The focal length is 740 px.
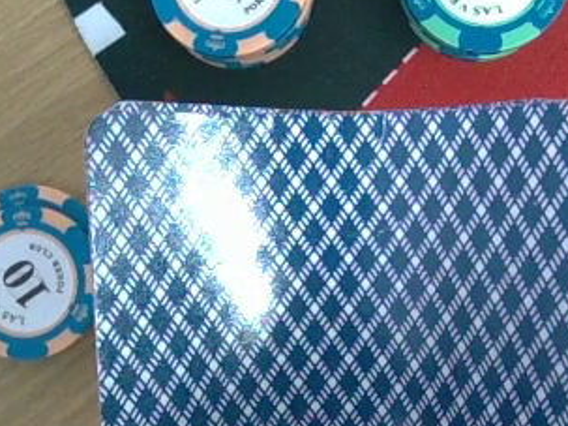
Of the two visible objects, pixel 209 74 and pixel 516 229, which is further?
pixel 209 74

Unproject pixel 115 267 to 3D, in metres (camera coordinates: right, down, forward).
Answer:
(-0.017, 0.006, 0.075)

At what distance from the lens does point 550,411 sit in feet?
0.243

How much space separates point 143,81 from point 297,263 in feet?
0.446

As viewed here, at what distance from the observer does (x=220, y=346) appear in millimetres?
75

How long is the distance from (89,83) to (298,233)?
14.4cm

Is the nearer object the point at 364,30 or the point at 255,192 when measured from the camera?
the point at 255,192

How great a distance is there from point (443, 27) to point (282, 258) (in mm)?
117

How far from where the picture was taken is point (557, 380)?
0.074 m

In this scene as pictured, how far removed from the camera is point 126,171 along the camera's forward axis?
0.240 feet

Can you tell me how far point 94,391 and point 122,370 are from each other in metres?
0.128

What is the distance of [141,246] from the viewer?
0.074m

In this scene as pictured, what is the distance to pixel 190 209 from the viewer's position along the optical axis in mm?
73

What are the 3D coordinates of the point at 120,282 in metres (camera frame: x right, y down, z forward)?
(-0.016, 0.007, 0.075)

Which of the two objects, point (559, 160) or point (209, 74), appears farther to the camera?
point (209, 74)

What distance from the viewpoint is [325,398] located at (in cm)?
7.5

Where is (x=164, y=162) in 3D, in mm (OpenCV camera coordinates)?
(-12, -5, 73)

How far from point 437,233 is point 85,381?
0.147m

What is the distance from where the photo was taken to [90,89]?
0.202m

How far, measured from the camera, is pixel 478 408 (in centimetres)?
7.5

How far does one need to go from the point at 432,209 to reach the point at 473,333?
1.4cm
